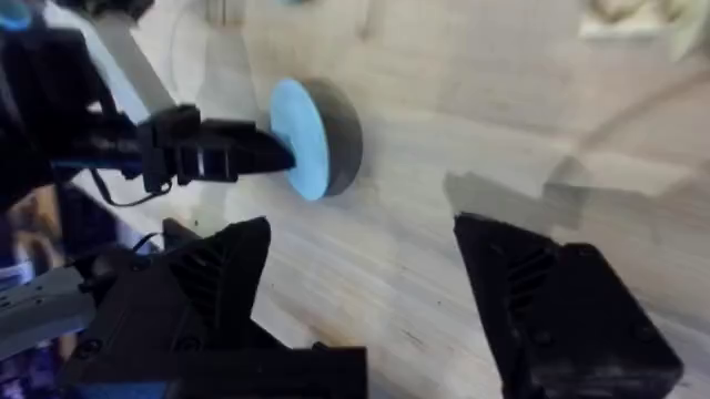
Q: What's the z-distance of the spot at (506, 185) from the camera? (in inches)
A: Approximately 11.2 inches.
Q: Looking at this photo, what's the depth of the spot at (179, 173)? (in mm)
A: Approximately 365 millimetres.
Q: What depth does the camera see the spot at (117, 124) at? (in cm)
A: Approximately 37.1 centimetres.
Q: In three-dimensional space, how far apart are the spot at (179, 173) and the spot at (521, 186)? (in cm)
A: Approximately 28.7 centimetres.
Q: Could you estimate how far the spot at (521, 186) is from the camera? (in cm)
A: Approximately 27.7 centimetres.
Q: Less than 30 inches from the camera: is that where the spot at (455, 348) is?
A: Yes.
